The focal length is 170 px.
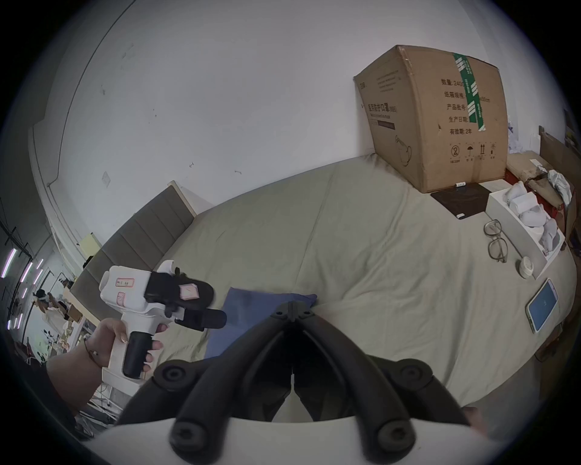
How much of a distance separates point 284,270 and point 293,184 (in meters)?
0.629

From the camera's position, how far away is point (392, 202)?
1.646ft

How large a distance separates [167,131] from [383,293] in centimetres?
160.5

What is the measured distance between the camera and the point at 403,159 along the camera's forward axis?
562 mm

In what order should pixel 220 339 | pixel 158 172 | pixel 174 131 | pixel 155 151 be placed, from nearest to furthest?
1. pixel 220 339
2. pixel 174 131
3. pixel 155 151
4. pixel 158 172

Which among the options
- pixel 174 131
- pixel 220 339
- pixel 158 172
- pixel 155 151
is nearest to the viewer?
pixel 220 339

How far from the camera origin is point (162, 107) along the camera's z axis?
0.826 m

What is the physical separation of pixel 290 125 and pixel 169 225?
44.28 inches

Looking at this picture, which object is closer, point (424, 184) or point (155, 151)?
point (424, 184)

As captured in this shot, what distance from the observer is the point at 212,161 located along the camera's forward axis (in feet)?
3.653

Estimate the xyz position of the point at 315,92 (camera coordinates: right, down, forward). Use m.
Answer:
(0.146, -0.821, 0.779)

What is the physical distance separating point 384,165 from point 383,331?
787mm

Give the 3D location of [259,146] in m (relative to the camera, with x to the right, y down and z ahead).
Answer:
(-0.202, -0.569, 1.029)

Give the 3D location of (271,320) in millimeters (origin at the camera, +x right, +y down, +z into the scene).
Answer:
(-10, 47, 85)

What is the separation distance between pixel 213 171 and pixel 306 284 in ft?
3.750

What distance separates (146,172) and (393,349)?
1959 mm

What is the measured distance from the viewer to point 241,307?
0.398 metres

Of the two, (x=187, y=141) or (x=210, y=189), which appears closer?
(x=187, y=141)

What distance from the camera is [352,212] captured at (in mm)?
547

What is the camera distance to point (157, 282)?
0.189 metres

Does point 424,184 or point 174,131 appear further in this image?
point 174,131

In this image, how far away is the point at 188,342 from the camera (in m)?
0.366

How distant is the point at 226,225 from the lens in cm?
88.8
